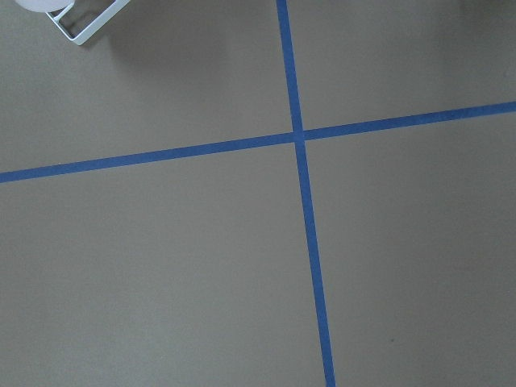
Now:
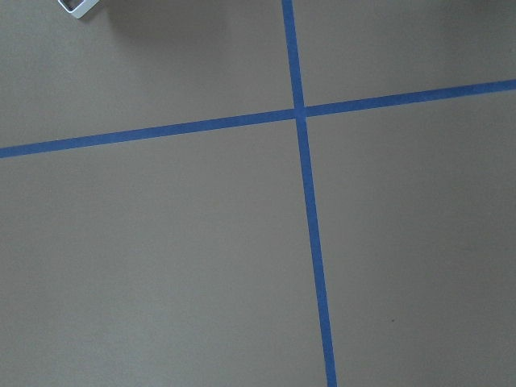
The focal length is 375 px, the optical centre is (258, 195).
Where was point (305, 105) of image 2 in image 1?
[304, 129]
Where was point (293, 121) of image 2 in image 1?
[292, 144]
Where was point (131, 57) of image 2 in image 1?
[131, 83]
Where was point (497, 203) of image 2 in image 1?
[494, 224]
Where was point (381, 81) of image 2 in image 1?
[378, 105]
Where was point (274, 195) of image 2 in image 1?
[274, 217]
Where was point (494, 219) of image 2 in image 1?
[492, 240]
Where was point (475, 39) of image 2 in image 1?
[470, 63]
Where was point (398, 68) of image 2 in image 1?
[395, 92]
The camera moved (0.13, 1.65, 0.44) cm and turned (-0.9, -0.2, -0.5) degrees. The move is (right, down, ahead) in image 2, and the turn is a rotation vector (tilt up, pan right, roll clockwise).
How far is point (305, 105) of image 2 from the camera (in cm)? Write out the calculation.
Match in image 1: (304, 129)
Lens distortion: small
Corrected for the turn = (304, 129) rotated by (0.9, 0.2, 0.5) degrees = (306, 123)
Parallax in y = 123 − 105 = 18 px
Pixels from centre = 123 − 195 = -72 px
Depth = (focal length × move down − pixels from centre × move ahead) ÷ parallax = (375 × 1.65 − (-72) × 0.44) ÷ 18 = (618.75 − (-31.68)) ÷ 18 = 650.43 ÷ 18 = 36.1 cm
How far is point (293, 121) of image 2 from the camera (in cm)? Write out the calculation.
Match in image 1: (292, 144)
Lens distortion: small
Corrected for the turn = (292, 144) rotated by (0.9, 0.2, 0.5) degrees = (294, 138)
Parallax in y = 138 − 121 = 17 px
Pixels from centre = 138 − 195 = -57 px
Depth = (focal length × move down − pixels from centre × move ahead) ÷ parallax = (375 × 1.65 − (-57) × 0.44) ÷ 17 = (618.75 − (-25.08)) ÷ 17 = 643.83 ÷ 17 = 37.9 cm
